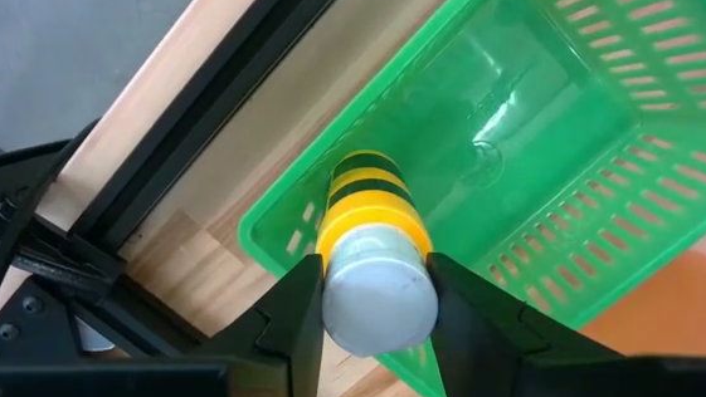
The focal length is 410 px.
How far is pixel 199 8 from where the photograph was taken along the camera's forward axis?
0.16m

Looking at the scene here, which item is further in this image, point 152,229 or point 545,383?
point 152,229

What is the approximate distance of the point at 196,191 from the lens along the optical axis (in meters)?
0.19

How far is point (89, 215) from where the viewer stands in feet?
0.56

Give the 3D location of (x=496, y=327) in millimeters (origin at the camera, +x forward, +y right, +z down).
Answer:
(67, 23, 21)

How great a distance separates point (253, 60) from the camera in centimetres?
15.4

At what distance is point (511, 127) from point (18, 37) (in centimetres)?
121.6

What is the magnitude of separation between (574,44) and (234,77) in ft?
0.45

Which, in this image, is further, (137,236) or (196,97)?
(137,236)

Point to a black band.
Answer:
(368,187)

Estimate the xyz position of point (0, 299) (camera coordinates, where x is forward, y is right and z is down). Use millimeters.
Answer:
(179, -162, 47)

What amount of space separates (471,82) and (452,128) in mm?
21

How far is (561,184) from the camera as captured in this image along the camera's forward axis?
0.614 ft

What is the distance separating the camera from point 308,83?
17.4cm

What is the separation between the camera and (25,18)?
931 millimetres

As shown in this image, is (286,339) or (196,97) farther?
(196,97)

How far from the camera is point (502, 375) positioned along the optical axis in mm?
65

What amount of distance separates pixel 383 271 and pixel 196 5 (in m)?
0.14
